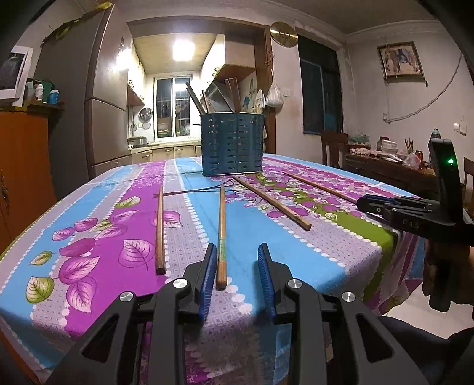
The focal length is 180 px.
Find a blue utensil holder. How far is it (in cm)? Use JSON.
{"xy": [231, 138], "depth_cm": 38.1}
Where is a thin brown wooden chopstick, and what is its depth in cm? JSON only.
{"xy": [160, 269], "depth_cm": 11.3}
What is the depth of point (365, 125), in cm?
181.3
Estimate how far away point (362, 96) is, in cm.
170.7
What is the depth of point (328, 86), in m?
1.795
